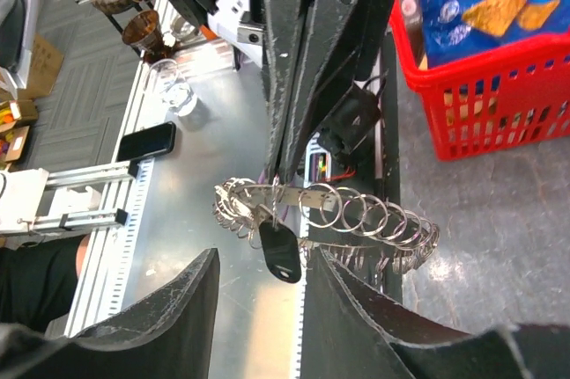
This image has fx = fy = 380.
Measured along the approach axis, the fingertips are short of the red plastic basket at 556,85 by 271 millimetres.
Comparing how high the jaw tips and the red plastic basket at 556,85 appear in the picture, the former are lower.
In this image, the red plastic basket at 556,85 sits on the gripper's right.
